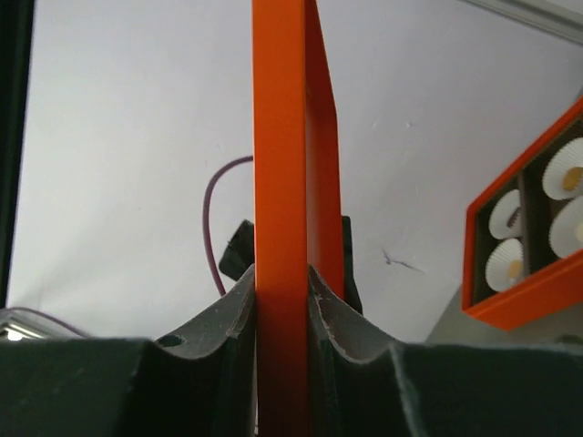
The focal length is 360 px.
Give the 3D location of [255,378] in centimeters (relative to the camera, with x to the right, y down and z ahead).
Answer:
(-1.1, 4.8, 11.0)

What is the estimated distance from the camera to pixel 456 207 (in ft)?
2.17

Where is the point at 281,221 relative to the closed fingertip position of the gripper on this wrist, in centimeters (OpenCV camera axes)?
(0.1, -2.0, -4.0)

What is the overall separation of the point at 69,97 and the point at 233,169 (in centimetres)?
36.5

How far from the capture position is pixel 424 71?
1.953 ft

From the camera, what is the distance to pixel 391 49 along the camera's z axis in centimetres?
59.2

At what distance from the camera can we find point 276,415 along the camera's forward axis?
0.11 metres

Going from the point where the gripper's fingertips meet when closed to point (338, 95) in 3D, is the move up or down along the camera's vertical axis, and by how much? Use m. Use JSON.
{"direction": "up", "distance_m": 0.244}

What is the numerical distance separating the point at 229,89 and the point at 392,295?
1.711 ft

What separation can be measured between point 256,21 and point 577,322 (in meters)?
0.43

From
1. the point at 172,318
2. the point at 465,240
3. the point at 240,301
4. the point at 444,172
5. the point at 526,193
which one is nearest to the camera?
the point at 240,301

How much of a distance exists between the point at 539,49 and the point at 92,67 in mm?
789

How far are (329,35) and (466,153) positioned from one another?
1.033 feet

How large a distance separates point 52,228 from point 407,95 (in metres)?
0.83

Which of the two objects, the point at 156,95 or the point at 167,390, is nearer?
the point at 167,390

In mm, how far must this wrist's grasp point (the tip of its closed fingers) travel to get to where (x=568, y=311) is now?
389

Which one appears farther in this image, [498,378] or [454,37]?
[454,37]

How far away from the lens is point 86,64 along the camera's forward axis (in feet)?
2.25

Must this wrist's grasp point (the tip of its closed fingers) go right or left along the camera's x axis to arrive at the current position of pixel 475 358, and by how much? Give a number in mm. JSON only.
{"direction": "right", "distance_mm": 21}

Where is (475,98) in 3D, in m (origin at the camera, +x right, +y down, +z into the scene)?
(0.310, -0.207, 0.595)

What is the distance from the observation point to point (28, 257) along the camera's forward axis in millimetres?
869

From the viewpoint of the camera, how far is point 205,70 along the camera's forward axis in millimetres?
654

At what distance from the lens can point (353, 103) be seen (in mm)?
631

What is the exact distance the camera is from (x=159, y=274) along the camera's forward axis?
0.82 m

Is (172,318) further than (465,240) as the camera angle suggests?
Yes

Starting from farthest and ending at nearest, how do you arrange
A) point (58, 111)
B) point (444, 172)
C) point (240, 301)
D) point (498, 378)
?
point (58, 111) > point (444, 172) > point (240, 301) > point (498, 378)

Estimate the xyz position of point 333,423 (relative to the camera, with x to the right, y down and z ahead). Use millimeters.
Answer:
(8, 37, 65)
